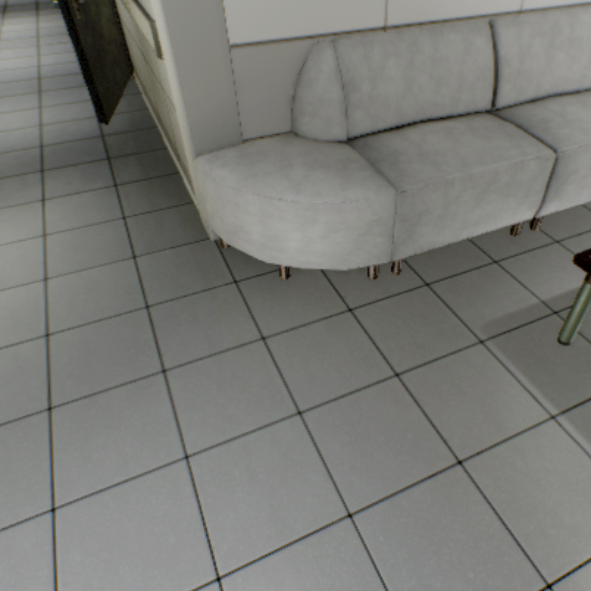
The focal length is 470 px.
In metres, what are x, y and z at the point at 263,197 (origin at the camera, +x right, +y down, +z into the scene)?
(-0.15, -0.49, 2.41)

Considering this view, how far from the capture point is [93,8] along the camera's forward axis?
4.55m

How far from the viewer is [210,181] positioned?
2629 mm

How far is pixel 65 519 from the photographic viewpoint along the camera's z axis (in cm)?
183

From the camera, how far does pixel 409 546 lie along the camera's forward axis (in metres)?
1.64

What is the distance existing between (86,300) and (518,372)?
7.67ft

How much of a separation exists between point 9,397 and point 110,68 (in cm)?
378

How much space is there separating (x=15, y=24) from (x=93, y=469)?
8.41m

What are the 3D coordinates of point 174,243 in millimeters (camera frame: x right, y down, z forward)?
(-769, -335, 3136)

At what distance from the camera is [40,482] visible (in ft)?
6.39

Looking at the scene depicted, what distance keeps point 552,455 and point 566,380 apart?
0.44 m

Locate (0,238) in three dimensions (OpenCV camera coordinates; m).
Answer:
(-1.91, -0.37, 3.28)

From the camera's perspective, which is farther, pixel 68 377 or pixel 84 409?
pixel 68 377

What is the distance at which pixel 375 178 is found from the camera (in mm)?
2402

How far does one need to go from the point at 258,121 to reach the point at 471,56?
135 cm

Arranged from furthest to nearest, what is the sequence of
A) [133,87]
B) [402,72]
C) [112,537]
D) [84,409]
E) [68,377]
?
[133,87] > [402,72] > [68,377] > [84,409] > [112,537]

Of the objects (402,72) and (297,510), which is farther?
(402,72)

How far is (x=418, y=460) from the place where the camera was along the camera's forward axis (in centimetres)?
188

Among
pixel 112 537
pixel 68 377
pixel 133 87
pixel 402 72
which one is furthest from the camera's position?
pixel 133 87

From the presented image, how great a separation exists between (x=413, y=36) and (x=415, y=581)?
271cm

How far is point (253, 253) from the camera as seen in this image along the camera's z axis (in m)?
2.69

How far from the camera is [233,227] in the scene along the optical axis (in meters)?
2.65

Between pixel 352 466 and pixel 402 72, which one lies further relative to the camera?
pixel 402 72
